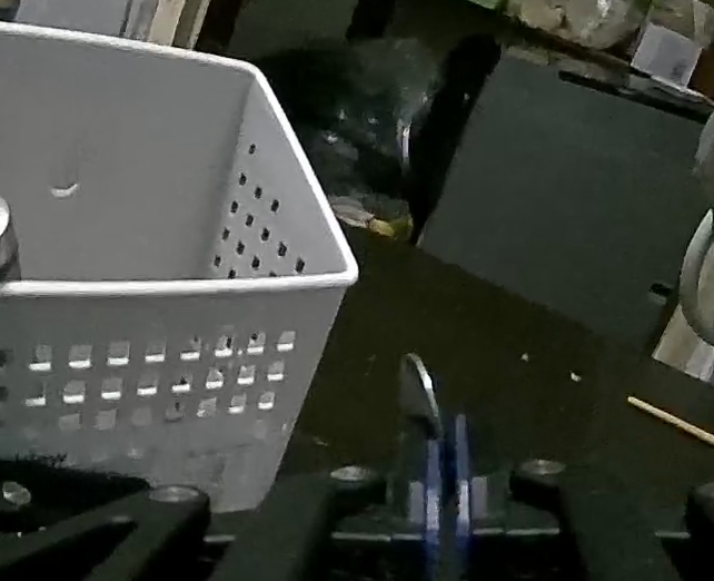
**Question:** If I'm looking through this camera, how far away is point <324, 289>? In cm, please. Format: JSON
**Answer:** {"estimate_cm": 22}

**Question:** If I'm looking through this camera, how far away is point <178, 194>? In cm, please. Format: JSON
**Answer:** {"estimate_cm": 27}

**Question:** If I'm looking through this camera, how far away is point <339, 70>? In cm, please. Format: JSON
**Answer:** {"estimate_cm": 192}

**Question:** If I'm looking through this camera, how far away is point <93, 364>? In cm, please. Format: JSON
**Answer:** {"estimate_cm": 18}

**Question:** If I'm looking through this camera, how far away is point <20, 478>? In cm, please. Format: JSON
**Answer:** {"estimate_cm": 18}

